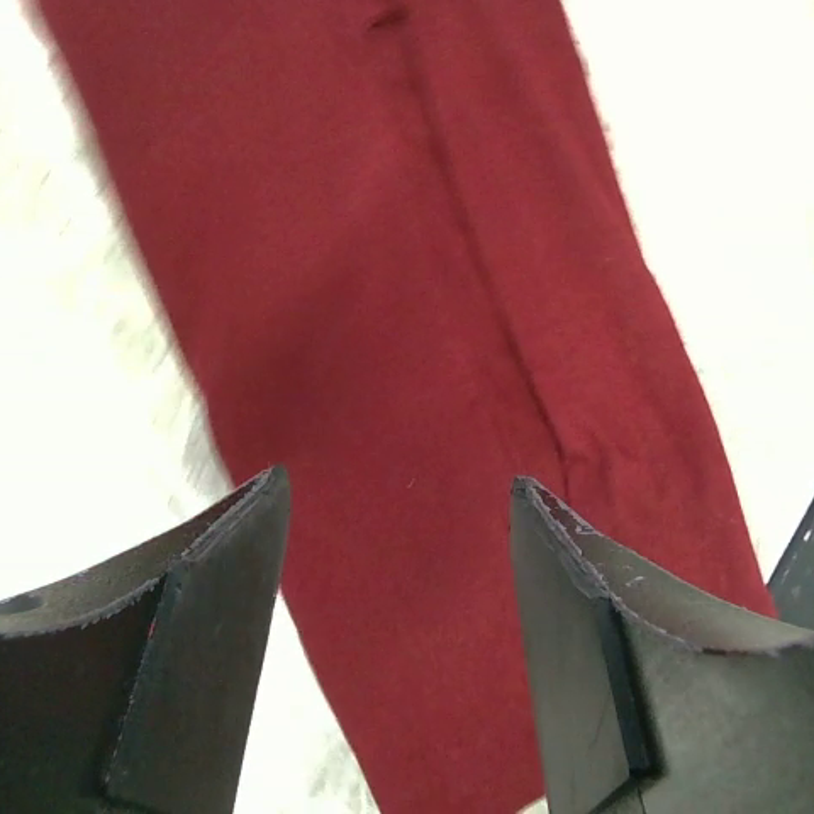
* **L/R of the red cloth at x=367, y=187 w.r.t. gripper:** Left
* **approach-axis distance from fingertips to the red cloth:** 18.7 centimetres
